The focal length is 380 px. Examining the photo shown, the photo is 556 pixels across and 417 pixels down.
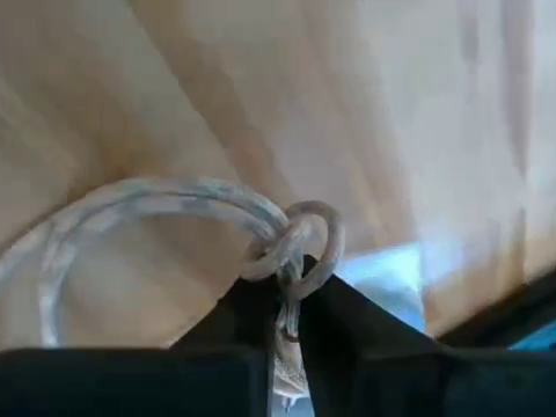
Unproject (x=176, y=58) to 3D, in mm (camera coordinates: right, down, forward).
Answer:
(-21, -31, 77)

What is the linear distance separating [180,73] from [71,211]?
4.0 cm

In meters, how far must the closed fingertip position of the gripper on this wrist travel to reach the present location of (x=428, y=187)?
0.06

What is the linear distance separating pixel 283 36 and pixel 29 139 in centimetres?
5.8

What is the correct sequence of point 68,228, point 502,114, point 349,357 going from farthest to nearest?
1. point 502,114
2. point 68,228
3. point 349,357

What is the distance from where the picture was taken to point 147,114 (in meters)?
0.08

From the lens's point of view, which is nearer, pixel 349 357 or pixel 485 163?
pixel 349 357

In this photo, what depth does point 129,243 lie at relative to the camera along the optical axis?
0.317 feet

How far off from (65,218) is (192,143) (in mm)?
34

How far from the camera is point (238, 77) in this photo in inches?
3.29

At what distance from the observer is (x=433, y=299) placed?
0.547 feet

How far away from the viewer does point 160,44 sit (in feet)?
0.24

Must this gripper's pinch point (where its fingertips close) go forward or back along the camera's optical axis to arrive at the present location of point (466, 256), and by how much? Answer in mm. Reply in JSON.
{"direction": "forward", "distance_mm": 48}

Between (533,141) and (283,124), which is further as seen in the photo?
(533,141)

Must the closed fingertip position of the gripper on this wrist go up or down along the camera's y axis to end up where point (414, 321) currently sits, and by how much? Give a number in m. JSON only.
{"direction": "down", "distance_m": 0.032}

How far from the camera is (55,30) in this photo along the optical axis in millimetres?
66

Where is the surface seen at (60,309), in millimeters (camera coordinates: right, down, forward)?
(-60, 28, 99)

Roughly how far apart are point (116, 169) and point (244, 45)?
4.0 cm

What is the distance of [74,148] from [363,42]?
7.0 cm

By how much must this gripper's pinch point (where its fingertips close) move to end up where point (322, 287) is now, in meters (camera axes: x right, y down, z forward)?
(0.007, -0.002, -0.027)

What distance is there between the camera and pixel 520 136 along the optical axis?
129mm

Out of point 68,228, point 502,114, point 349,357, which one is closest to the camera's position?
point 349,357

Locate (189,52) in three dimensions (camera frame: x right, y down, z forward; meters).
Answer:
(-0.018, -0.032, 0.077)

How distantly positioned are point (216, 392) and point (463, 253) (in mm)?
145

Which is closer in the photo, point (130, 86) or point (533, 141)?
point (130, 86)

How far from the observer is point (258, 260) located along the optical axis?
0.09 metres

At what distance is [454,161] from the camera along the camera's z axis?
12.5cm
